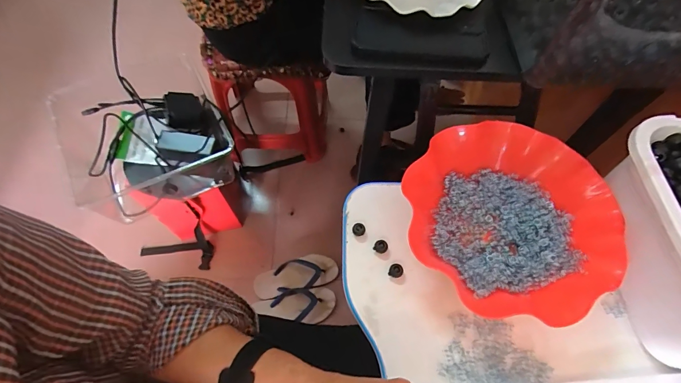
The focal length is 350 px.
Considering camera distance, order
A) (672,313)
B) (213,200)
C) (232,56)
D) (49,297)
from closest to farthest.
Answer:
(49,297)
(672,313)
(232,56)
(213,200)

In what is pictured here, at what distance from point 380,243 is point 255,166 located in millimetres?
869

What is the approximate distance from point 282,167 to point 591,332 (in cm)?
100.0

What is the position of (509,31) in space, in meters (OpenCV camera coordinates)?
(0.198, -0.187, 0.414)

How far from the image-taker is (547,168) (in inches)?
16.74

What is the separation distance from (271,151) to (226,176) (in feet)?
1.191

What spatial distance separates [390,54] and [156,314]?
1.236 feet

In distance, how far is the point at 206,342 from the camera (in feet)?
1.058

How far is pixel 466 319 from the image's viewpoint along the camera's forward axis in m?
0.382

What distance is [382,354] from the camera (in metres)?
0.371

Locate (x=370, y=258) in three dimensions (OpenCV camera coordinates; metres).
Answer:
(0.035, 0.079, 0.414)

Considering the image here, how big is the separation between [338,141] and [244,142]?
0.328 metres

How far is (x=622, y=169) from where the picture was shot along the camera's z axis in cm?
39.8

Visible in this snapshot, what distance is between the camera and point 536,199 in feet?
1.412

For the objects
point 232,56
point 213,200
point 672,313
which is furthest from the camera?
point 213,200

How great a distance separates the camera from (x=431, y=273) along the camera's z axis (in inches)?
16.07

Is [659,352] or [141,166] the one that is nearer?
[659,352]

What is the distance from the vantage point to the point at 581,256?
0.380 metres

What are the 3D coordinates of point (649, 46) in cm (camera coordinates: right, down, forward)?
(30.6, -14.4, 35.0)

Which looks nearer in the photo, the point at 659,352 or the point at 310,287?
the point at 659,352

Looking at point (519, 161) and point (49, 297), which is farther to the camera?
point (519, 161)

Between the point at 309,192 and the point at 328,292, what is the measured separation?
344mm

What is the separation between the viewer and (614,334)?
0.378 m
